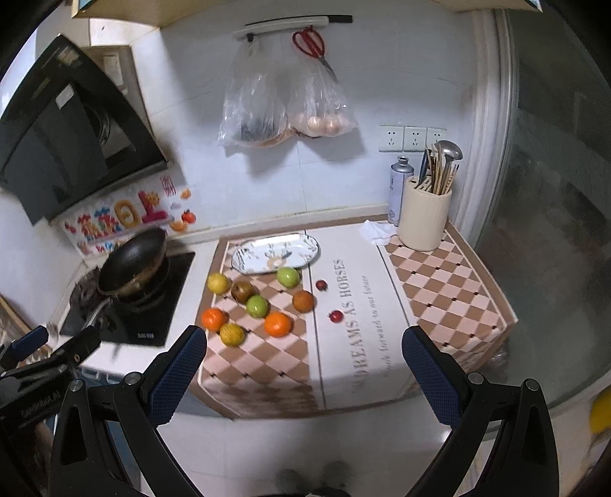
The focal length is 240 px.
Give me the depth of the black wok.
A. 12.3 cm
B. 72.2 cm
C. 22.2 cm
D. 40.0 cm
B

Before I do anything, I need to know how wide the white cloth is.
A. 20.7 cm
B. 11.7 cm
B

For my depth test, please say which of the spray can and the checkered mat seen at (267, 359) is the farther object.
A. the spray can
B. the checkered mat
A

